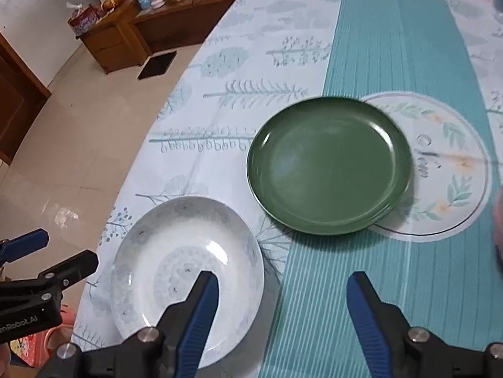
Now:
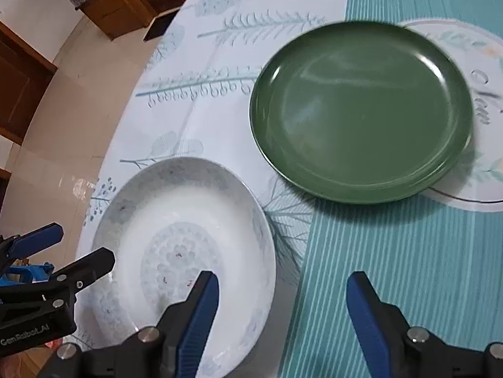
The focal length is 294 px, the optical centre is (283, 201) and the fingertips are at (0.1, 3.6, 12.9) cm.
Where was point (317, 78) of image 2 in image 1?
[299, 141]
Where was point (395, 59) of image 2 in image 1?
[357, 128]
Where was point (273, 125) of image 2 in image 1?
[264, 176]
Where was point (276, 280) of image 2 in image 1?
[264, 289]
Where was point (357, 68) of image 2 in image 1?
[329, 134]
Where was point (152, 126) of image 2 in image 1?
[165, 168]
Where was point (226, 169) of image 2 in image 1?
[229, 207]
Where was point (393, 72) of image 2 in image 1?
[355, 138]
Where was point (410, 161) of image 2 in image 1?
[363, 204]
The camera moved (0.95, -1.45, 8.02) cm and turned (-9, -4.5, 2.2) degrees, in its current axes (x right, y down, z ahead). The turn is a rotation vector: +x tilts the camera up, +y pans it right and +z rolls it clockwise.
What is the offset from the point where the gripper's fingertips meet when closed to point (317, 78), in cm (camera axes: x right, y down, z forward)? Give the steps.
Same point in image 1: (299, 141)
Lens distortion: too large to triangulate
Depth by eye ≈ 23.4 cm
Right of the camera ≈ 2.9 cm
Down from the camera ≈ -10.5 cm
Offset = (right, down, depth) - fingertips = (2.9, -10.5, 23.4) - (0.1, 3.6, 12.9) = (2.8, -14.1, 10.5) cm
If I closed now, would that point be between the fingertips? no
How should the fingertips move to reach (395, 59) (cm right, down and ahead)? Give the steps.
Same point in image 1: (357, 128)
Lens distortion: too large to triangulate
Depth by eye ≈ 21.7 cm
Right of the camera ≈ 9.6 cm
Down from the camera ≈ -12.1 cm
Offset = (right, down, depth) - fingertips = (9.6, -12.1, 21.7) - (0.1, 3.6, 12.9) = (9.5, -15.7, 8.8) cm
If I closed now, would that point be between the fingertips? no
